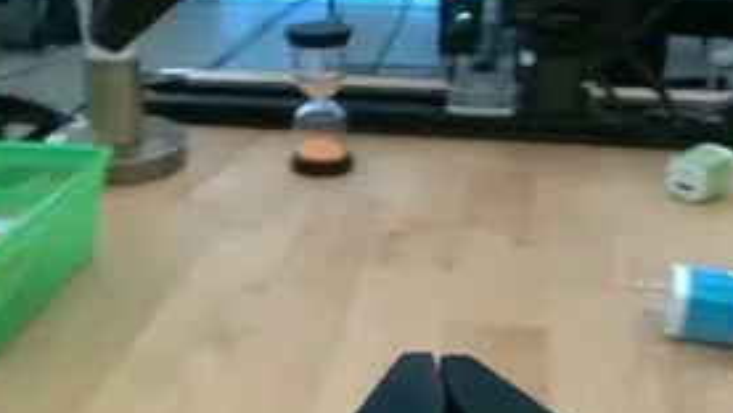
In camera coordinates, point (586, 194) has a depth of 55.2 cm.
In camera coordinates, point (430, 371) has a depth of 10.0 cm.
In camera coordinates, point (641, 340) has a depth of 39.0 cm.
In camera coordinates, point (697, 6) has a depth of 93.3 cm.
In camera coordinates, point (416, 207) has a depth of 53.3 cm.
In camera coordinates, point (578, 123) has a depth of 64.2 cm.
